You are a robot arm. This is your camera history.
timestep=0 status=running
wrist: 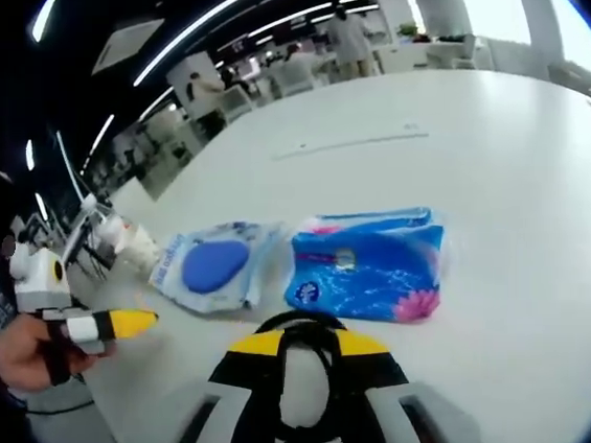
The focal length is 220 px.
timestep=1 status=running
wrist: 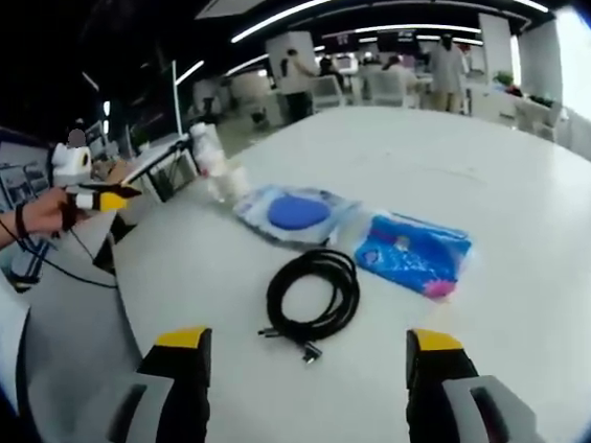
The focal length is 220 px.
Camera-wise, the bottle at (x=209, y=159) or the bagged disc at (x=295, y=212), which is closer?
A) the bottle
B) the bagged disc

B

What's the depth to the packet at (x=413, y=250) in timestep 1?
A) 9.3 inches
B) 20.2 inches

A

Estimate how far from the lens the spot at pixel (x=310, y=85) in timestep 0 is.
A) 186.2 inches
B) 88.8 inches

B

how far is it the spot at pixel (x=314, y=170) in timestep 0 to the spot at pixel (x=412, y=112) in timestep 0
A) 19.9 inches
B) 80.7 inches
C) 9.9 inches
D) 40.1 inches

C

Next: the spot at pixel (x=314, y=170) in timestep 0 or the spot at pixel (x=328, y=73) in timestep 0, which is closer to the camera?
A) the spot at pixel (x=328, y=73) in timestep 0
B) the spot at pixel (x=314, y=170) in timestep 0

B

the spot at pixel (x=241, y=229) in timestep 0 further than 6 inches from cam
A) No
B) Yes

B

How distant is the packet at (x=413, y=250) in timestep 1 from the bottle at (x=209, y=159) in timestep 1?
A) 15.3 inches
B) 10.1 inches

A

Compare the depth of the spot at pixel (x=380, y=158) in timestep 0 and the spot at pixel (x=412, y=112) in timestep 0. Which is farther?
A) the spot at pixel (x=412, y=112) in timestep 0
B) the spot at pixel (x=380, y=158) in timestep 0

A

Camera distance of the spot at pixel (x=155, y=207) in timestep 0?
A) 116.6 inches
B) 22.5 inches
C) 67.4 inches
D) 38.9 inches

B

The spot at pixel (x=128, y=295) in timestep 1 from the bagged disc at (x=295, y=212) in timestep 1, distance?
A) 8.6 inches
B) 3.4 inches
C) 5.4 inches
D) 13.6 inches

D

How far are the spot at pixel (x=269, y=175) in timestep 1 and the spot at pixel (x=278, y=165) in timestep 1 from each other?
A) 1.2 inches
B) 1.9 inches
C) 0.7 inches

B

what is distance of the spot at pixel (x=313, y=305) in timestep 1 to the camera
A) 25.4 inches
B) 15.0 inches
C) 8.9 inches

C

